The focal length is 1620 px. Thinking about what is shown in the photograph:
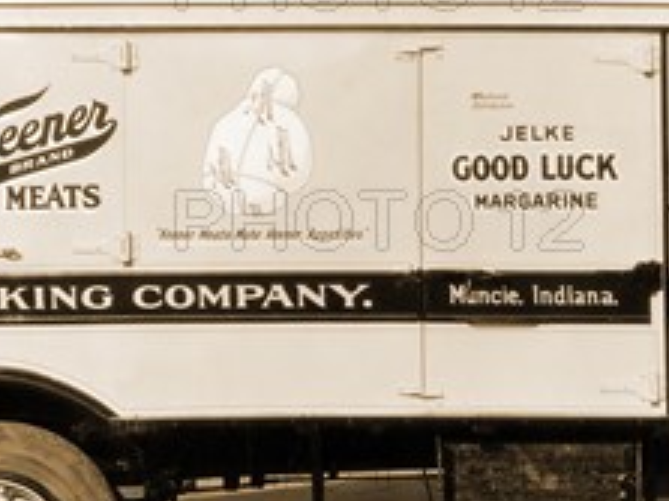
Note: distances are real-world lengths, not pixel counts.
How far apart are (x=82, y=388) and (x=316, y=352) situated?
3.13 feet

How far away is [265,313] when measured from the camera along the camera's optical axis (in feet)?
21.6

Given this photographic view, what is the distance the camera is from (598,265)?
6.56 metres

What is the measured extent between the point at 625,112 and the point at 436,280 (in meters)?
1.04

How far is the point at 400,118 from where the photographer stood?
661 centimetres

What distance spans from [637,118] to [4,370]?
109 inches

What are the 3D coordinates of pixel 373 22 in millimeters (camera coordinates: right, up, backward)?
(160, 926, -6595)

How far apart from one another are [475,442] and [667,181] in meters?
1.34

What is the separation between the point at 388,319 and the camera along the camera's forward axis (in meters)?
6.58

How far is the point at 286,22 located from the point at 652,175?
1.61m

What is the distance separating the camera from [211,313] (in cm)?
661

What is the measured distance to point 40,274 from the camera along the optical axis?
21.7 feet

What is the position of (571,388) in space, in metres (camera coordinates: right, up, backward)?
(0.97, -0.56, -6.57)

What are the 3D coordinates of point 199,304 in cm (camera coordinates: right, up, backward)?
(-54, -22, -660)

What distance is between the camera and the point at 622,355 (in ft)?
21.5

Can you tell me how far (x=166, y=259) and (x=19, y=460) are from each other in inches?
39.1

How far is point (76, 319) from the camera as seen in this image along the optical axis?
21.7ft

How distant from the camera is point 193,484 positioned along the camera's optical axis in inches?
288
